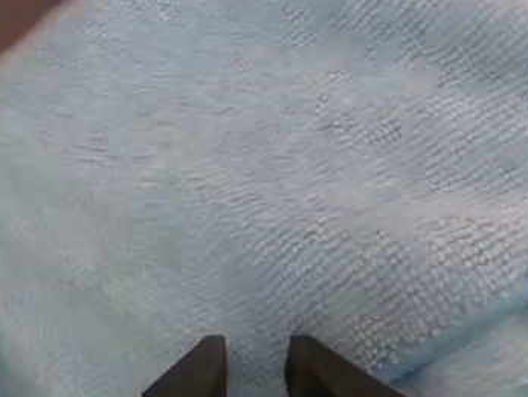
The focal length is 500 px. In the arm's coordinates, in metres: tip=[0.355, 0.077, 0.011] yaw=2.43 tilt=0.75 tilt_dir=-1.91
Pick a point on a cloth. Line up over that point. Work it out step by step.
Cloth: pixel (377, 173)
Where the gripper would land: (266, 365)
Gap right in the image ≈ 0.030 m
Gap up in the image ≈ 0.045 m
Image right, in the arm's axes = (cos(yaw), sin(yaw)) = (cos(2.43), sin(2.43)) = (-0.757, 0.653)
Image up, in the arm's axes = (-sin(yaw), cos(yaw)) = (-0.653, -0.757)
Move = gap right × image right + gap up × image up = 0.030 × (-0.757, 0.653) + 0.045 × (-0.653, -0.757) = (-0.052, -0.014) m
Goal = tip + move = (0.355, 0.077) + (-0.052, -0.014) = (0.303, 0.063) m
Distance to move = √((-0.052)² + (-0.014)²) = 0.054 m
Lined up before the move (within 0.02 m)? 0.054 ≥ 0.02, so no
